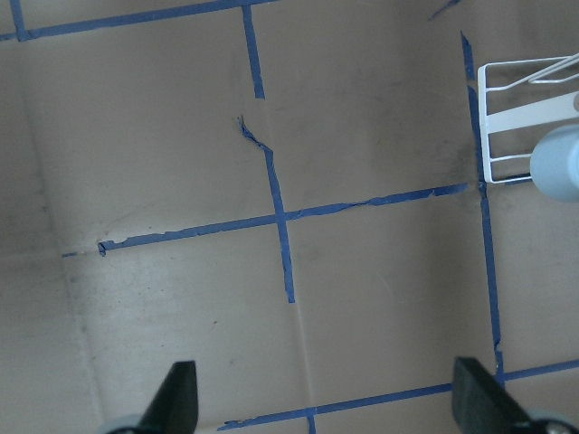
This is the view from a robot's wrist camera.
Input: What depth would a depth sensor at the camera report for the spot at pixel (492, 61)?
A. 47.0 centimeters B. 33.1 centimeters
Output: A
Input: quick q: the spot at pixel (475, 316) under 30 centimeters from the cam?
A. Yes B. No
Output: B
Input: Are the camera and the spot at pixel (214, 287) separated by more than 20 centimeters?
A. Yes B. No
Output: A
